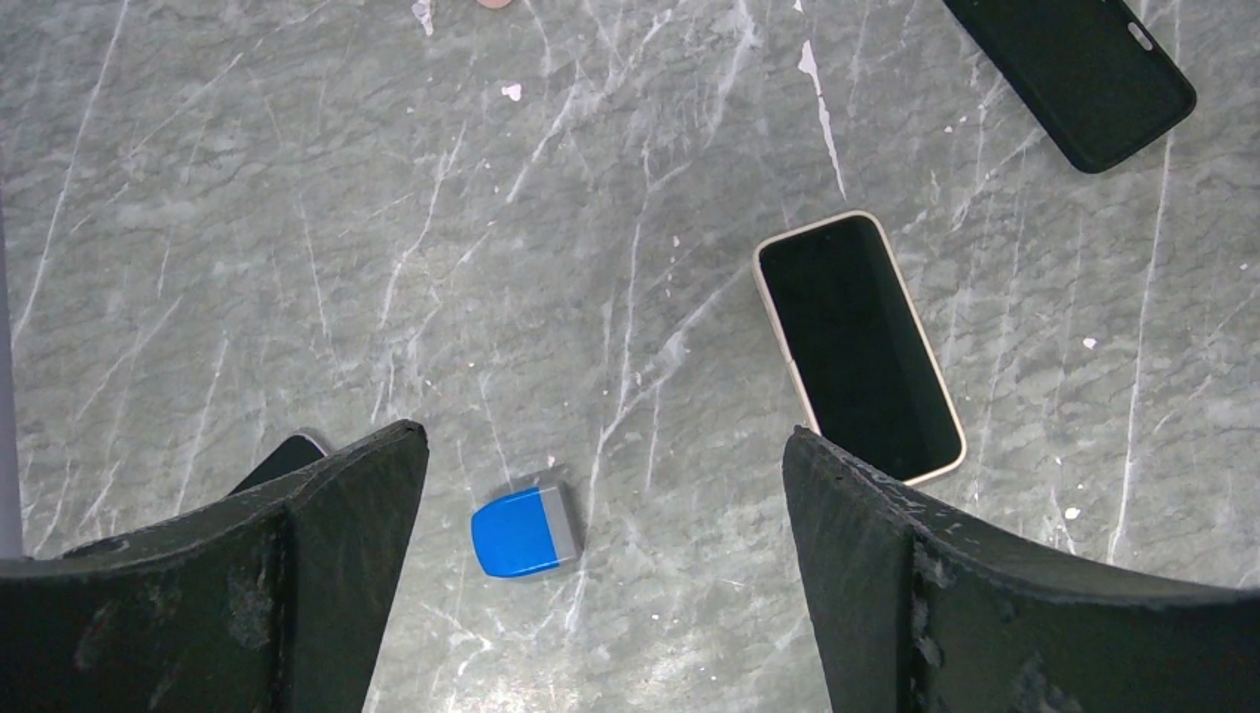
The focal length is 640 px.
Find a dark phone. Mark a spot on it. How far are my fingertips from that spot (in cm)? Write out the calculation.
Where the fingertips would meet: pixel (602, 436), depth ~ 14.9 cm
Dark phone: pixel (828, 278), depth ~ 35.6 cm
Forward = object depth - fingertip depth = 35.6 - 14.9 = 20.7 cm
Right of the fingertips ~ 11.7 cm
Down from the fingertips ~ -6.3 cm
Straight-line distance = sqrt(forward**2 + right**2 + down**2) = sqrt(20.7**2 + 11.7**2 + (-6.3)**2) = 24.6 cm
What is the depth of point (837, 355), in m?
0.351
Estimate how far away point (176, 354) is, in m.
0.377
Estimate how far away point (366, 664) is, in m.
0.118
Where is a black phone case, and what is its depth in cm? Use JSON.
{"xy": [1104, 89], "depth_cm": 36.7}
